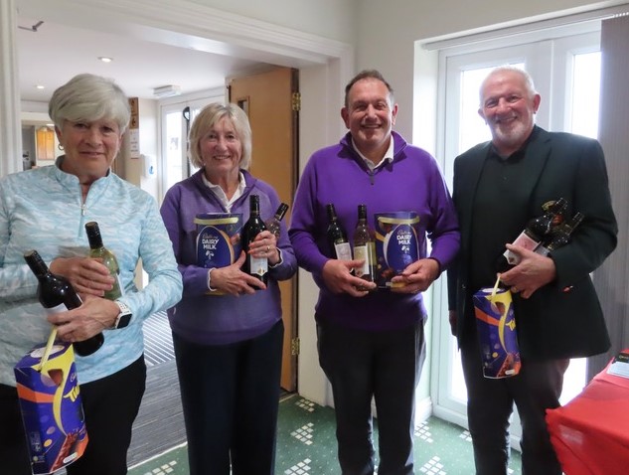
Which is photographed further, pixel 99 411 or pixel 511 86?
pixel 511 86

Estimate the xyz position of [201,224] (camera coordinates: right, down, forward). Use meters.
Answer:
(-0.32, -0.04, 1.40)

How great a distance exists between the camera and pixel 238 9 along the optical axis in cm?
210

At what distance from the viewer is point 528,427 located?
152 cm

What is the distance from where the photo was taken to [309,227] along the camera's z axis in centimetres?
168

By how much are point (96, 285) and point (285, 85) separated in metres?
2.01

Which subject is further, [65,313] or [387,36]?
[387,36]

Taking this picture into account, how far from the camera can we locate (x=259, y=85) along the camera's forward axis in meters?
3.06

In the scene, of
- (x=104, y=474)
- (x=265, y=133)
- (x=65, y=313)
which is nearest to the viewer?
(x=65, y=313)

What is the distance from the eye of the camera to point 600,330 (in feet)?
4.73

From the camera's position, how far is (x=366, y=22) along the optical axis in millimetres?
2543

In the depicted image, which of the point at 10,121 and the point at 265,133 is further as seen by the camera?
the point at 265,133

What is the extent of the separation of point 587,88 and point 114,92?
6.06 feet

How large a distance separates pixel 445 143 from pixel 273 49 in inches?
38.4

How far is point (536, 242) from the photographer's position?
1382 mm

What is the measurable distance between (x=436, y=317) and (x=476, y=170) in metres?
1.23

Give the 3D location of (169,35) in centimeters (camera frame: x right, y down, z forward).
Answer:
(-57, -80, 195)

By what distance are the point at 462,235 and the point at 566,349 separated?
452 millimetres

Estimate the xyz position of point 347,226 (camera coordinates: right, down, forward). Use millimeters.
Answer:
(104, -36, 1566)

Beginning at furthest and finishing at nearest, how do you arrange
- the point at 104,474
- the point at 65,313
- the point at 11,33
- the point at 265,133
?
the point at 265,133
the point at 11,33
the point at 104,474
the point at 65,313

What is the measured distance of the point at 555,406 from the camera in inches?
59.2

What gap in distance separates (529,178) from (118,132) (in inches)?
45.8

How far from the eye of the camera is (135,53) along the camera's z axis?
3.43 metres
